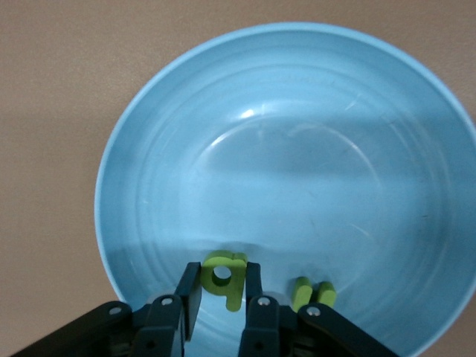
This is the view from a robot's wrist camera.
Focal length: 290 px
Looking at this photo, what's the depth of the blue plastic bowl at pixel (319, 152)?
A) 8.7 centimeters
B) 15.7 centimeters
B)

